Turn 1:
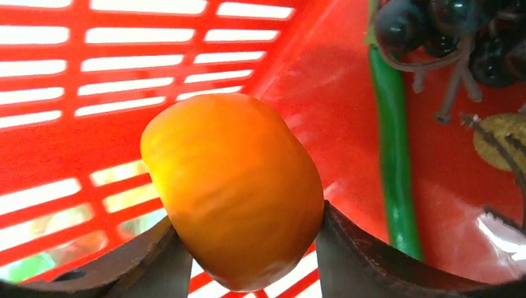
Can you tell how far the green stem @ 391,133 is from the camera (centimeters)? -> 15.2 centimetres
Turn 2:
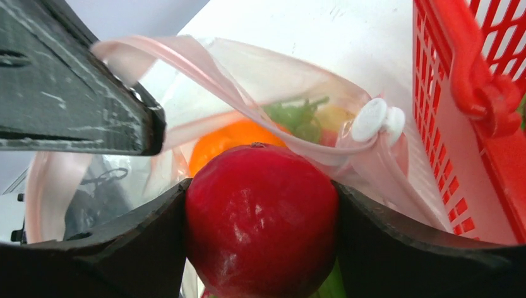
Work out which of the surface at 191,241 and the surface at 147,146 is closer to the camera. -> the surface at 147,146
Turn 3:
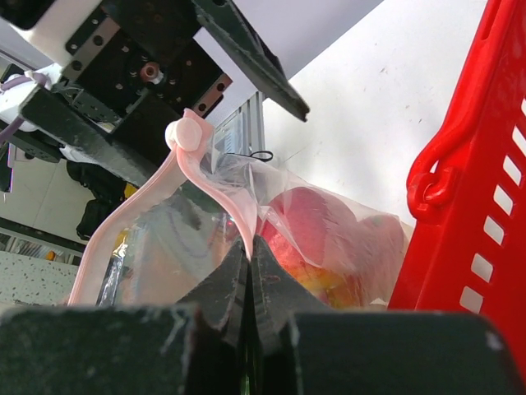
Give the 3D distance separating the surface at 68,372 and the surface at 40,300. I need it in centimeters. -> 282.3 centimetres
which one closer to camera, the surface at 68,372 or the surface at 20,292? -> the surface at 68,372
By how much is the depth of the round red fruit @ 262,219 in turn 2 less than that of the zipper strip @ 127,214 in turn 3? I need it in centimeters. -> 8.3 centimetres
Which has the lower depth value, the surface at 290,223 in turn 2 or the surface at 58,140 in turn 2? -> the surface at 58,140 in turn 2
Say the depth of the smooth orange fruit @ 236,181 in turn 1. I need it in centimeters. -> 10.2 centimetres
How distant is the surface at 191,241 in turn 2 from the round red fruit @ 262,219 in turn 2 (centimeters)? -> 3.5 centimetres
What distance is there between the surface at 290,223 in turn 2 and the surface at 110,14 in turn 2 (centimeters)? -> 62.8 centimetres
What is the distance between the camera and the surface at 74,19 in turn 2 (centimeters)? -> 7.9 centimetres
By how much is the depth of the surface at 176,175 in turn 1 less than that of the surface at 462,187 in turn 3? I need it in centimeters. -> 4.8 centimetres
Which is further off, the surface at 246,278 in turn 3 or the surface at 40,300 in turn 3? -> the surface at 40,300 in turn 3
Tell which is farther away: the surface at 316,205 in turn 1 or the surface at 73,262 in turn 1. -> the surface at 73,262 in turn 1
